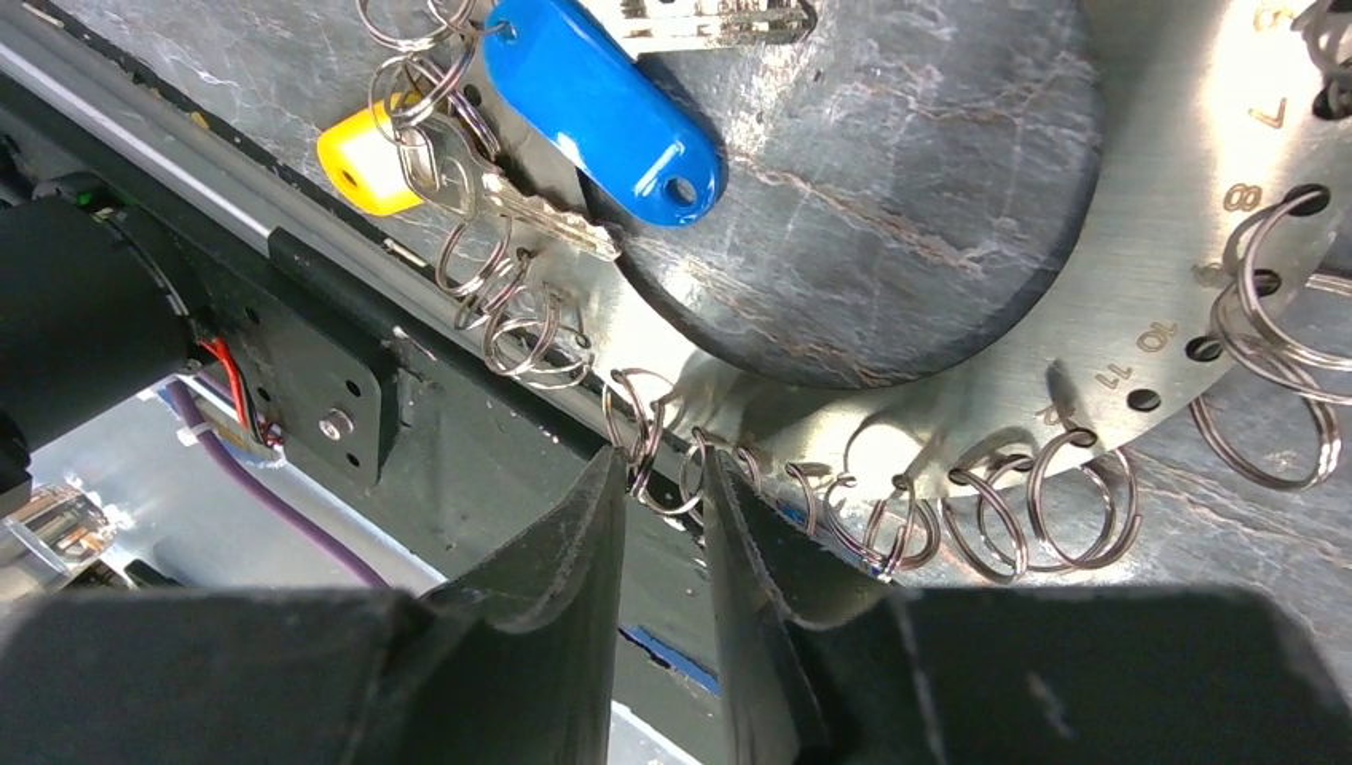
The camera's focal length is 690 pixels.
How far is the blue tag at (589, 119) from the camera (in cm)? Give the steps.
Real size ≈ 1.8 cm
Edges: (559, 150), (638, 71)
Size in the image = √((638 − 559)² + (150 − 71)²) = 112 px
Distance from the camera = focal length × real size ÷ size in the image = 690 × 1.8 ÷ 112 = 11.1 cm
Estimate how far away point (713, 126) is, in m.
0.117
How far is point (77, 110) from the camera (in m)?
0.209
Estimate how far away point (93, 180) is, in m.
0.206
